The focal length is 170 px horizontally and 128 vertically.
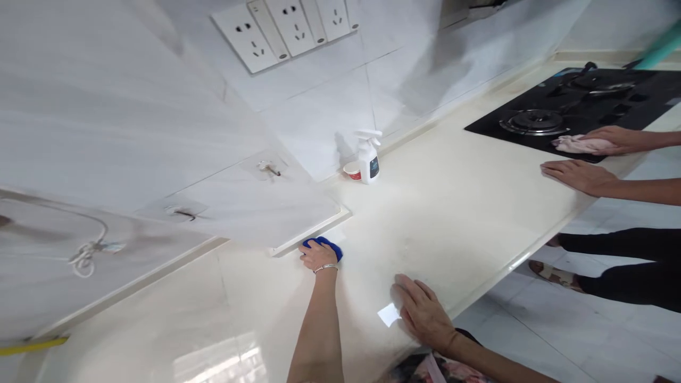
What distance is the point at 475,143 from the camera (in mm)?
680

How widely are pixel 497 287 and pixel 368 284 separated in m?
0.993

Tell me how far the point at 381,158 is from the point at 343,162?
0.174 meters

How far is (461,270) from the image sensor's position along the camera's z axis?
0.425 m

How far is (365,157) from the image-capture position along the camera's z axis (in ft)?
1.795

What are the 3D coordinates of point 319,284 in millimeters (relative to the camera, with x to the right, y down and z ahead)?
(-60, 277, 391)

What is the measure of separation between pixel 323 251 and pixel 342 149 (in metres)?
0.432

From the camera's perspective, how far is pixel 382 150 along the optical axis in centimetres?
71.3

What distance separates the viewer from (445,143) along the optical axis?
70.4 centimetres

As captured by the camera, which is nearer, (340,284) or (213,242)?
(340,284)

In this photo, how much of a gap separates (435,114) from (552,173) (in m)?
0.478

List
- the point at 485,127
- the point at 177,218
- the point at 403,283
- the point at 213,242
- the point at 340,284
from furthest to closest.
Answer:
the point at 485,127, the point at 213,242, the point at 340,284, the point at 403,283, the point at 177,218

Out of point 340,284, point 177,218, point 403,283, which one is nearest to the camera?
point 177,218

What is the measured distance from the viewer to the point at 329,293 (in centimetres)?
37.5

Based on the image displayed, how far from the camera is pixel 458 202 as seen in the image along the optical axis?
0.540 m

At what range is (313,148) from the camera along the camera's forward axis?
0.524 metres

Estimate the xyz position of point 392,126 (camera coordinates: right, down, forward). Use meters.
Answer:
(0.178, -0.322, 0.658)

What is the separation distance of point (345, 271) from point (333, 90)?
2.054ft

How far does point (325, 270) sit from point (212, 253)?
48.0 cm

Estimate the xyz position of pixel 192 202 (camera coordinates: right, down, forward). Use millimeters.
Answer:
(-240, 23, 271)

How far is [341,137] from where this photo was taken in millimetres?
558

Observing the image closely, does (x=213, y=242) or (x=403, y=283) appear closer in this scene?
(x=403, y=283)
